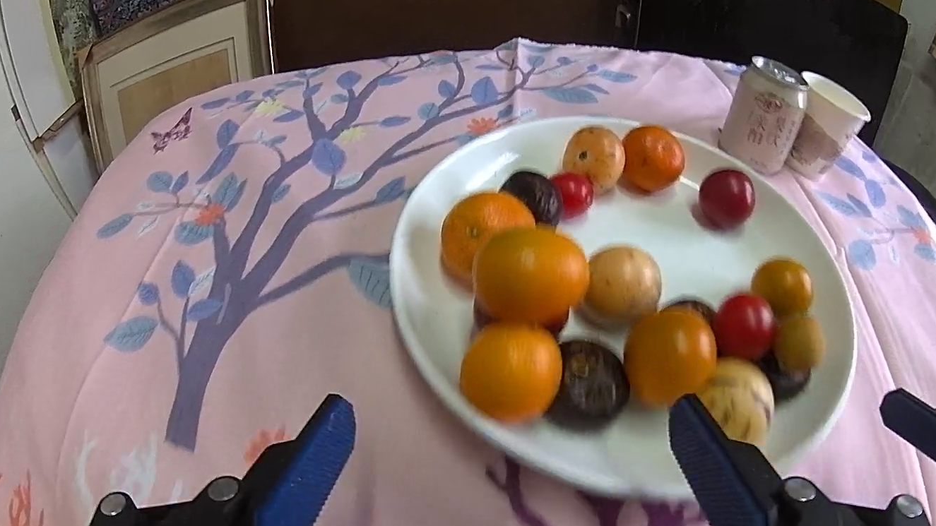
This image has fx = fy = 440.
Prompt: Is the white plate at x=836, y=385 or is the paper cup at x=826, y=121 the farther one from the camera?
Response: paper cup

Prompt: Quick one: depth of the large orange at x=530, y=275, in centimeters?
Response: 15

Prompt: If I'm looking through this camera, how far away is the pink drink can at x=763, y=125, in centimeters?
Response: 29

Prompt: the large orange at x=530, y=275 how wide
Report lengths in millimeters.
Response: 42

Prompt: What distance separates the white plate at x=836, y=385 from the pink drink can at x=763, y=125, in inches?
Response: 9

